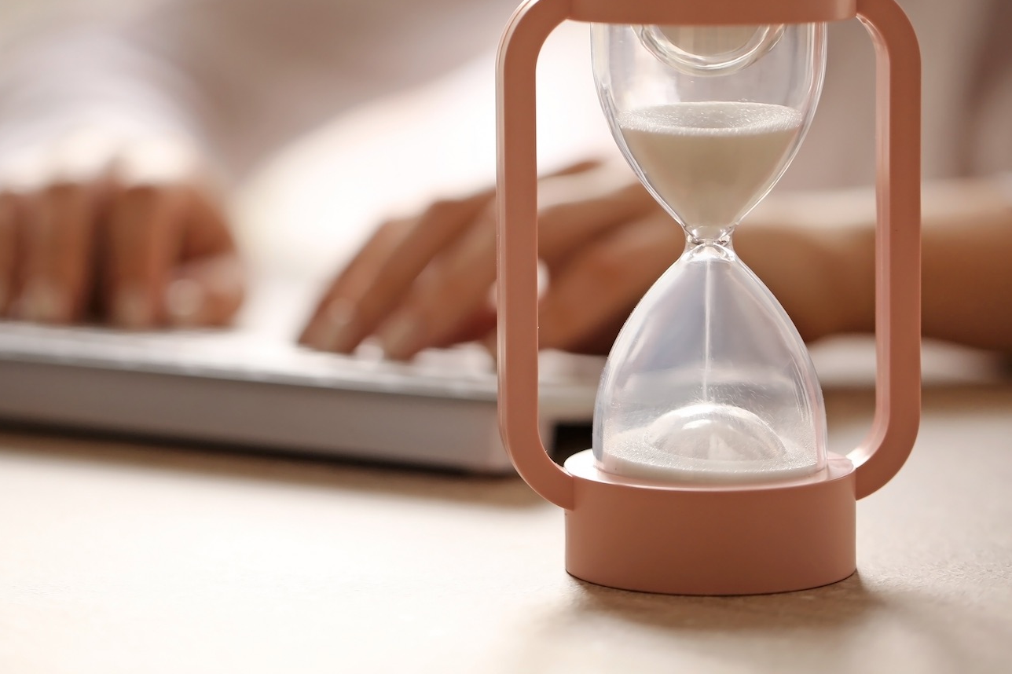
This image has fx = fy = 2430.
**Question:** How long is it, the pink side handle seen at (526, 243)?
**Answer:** 10.1 cm

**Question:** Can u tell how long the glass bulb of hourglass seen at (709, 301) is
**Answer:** 9.2 cm

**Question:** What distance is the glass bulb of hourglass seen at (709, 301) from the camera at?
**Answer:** 50.6 cm

